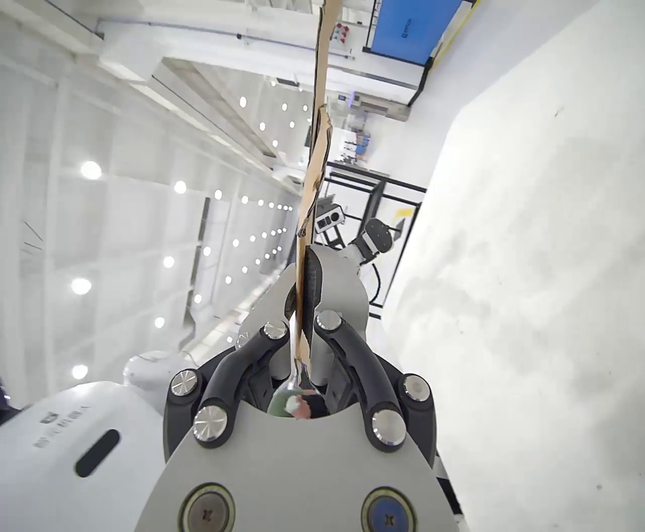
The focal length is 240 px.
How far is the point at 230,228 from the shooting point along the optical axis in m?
5.28

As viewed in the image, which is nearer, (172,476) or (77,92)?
(172,476)

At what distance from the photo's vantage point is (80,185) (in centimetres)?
247.0

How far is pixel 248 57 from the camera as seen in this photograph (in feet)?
8.71

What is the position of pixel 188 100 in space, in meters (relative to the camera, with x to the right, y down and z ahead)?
(-1.810, -2.317, 3.378)

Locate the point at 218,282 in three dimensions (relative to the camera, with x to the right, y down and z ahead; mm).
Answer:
(-2072, 498, 5230)

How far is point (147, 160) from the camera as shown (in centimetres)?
316.2

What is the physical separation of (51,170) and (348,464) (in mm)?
3430

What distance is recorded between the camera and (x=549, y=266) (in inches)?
9.18

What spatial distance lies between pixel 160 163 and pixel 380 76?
3.47m

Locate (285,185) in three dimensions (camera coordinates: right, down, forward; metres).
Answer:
(-0.722, -1.891, 6.138)

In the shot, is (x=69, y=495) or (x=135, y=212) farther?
(x=135, y=212)

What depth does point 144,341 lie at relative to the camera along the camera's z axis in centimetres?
384.4

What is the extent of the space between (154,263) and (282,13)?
368.9 cm

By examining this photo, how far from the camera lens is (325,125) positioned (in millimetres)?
105

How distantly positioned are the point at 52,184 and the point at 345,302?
3420mm

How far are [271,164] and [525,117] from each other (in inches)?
236.68

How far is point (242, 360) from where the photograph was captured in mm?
76

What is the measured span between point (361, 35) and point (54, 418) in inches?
184.75

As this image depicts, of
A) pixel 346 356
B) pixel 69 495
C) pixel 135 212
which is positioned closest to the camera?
pixel 346 356

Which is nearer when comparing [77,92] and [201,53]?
[77,92]

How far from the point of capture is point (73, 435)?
0.902 feet

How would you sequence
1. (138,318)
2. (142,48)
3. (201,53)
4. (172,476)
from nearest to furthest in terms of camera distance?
(172,476), (142,48), (201,53), (138,318)
